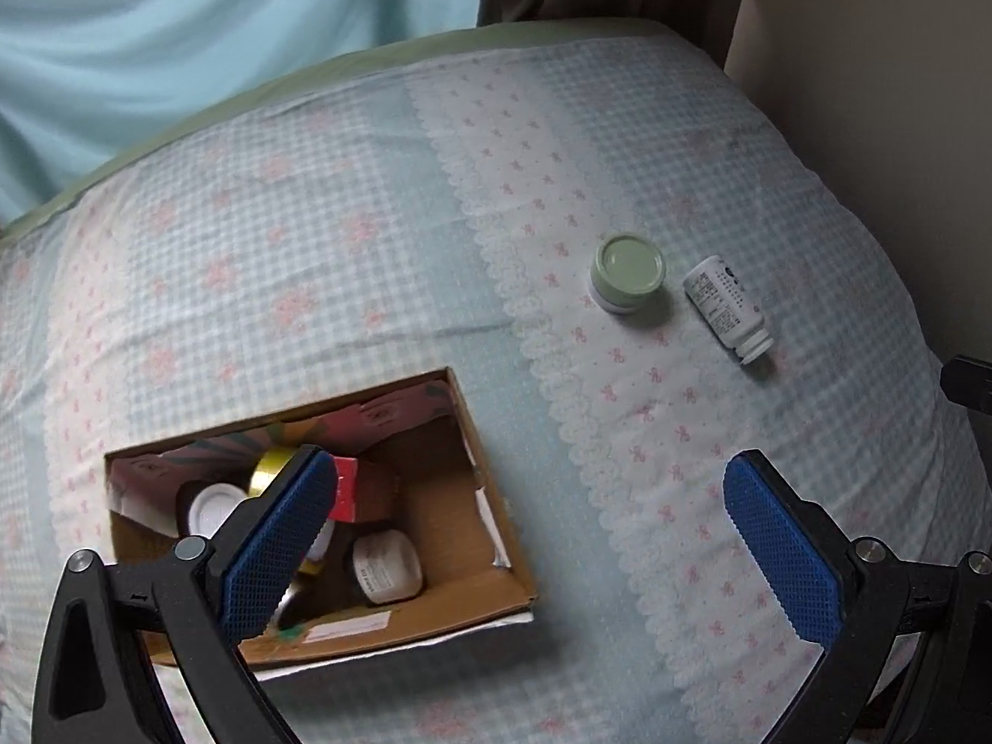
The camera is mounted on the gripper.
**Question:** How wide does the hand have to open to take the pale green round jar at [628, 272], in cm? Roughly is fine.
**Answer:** 7

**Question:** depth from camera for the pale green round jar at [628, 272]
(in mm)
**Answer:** 418

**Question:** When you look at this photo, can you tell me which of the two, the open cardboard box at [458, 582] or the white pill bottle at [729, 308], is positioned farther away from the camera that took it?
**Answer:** white pill bottle

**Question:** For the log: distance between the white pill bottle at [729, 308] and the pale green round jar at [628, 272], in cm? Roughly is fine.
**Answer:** 10

